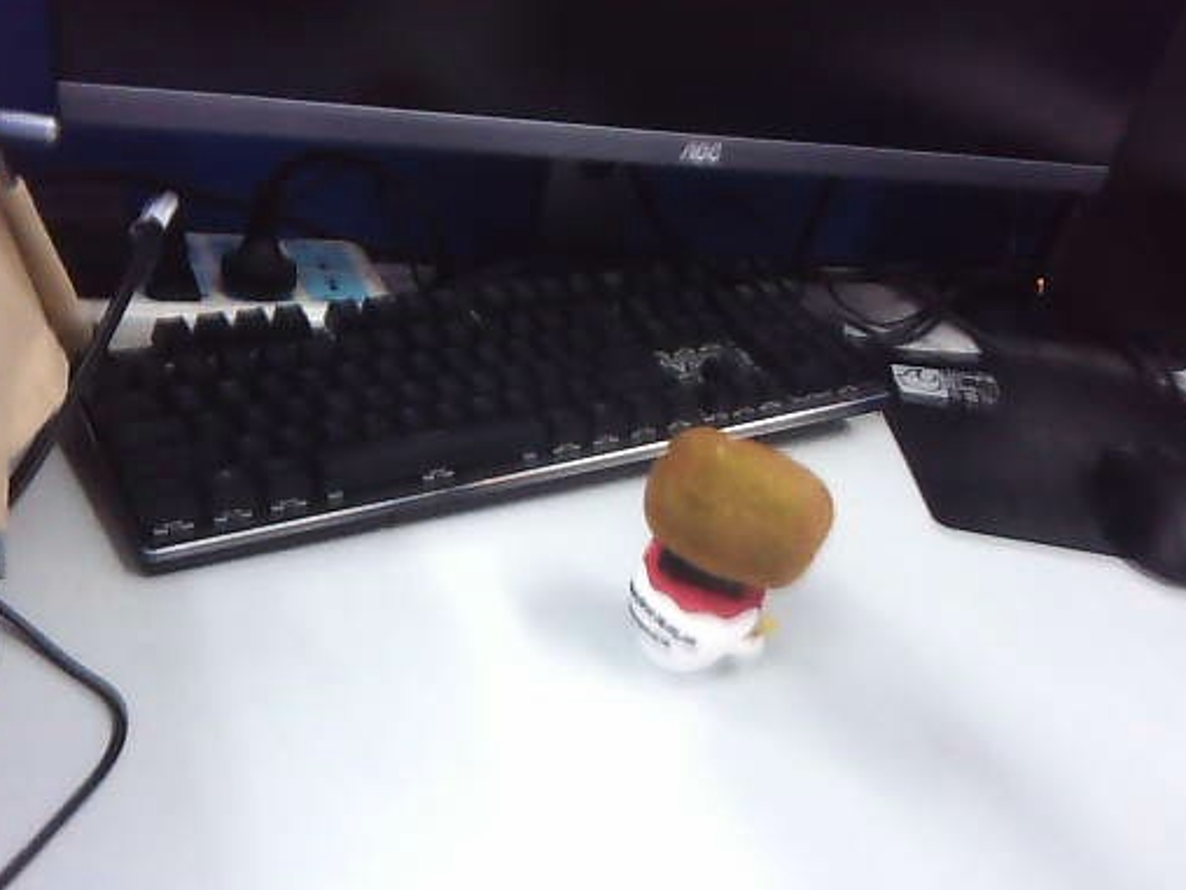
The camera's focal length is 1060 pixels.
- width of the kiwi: 3 in
